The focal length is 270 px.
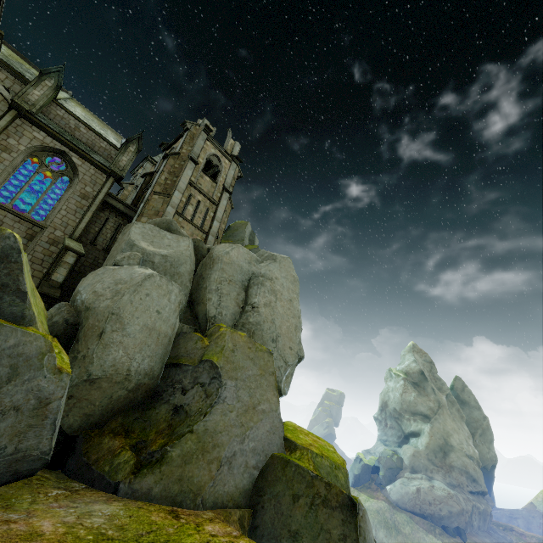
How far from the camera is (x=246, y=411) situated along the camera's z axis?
36.0 ft

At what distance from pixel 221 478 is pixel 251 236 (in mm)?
23814

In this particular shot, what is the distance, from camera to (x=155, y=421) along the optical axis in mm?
10562

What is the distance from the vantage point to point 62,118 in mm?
21469

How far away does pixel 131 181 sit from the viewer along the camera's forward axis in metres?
39.7

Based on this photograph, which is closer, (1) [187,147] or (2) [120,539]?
(2) [120,539]

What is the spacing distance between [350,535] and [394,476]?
4386 centimetres

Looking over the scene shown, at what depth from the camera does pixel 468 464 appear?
41406 mm

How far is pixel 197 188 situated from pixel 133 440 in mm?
19951

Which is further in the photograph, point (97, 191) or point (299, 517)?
point (97, 191)

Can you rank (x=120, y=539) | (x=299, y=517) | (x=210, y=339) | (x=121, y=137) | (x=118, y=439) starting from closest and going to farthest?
(x=120, y=539)
(x=299, y=517)
(x=118, y=439)
(x=210, y=339)
(x=121, y=137)

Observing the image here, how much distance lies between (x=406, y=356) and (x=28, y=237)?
64.5m

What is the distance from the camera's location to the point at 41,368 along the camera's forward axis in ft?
22.2

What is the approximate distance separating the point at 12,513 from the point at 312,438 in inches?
437

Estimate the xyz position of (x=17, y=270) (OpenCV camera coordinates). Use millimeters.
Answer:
(-7367, -37, 7871)

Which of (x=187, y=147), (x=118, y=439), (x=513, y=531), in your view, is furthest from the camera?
(x=513, y=531)

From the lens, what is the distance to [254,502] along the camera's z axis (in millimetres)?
9234

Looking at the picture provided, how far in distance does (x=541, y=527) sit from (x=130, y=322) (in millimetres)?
74568

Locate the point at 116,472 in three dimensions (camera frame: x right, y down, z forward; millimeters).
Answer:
(-4812, 6236, 8438)

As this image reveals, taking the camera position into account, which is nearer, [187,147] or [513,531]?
[187,147]

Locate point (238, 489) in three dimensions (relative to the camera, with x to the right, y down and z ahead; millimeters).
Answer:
(-1120, 7494, 9312)

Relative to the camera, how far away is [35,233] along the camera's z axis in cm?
1677

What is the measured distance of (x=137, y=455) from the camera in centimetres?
923
